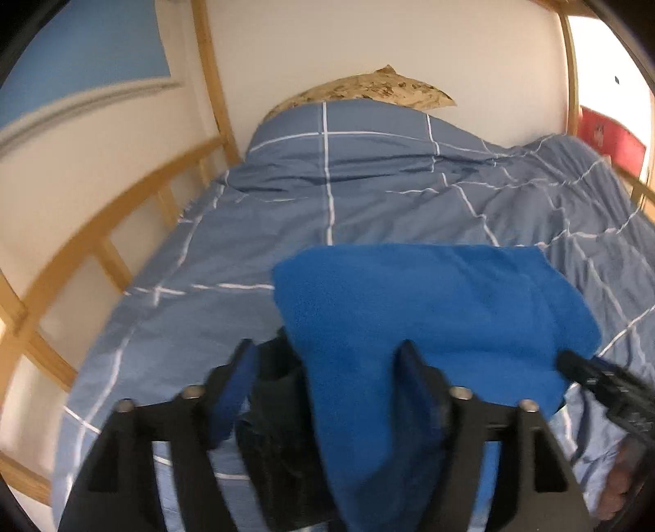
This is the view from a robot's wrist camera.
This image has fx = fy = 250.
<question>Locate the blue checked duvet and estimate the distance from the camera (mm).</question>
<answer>(369, 197), 557 millimeters</answer>
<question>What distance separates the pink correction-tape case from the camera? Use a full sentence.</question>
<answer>No pink correction-tape case in view, so I can't say.</answer>
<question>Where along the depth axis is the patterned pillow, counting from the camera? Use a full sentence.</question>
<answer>The patterned pillow is at a depth of 601 millimeters.</answer>
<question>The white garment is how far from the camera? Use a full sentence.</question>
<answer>This image doesn't seem to have a white garment in it.</answer>
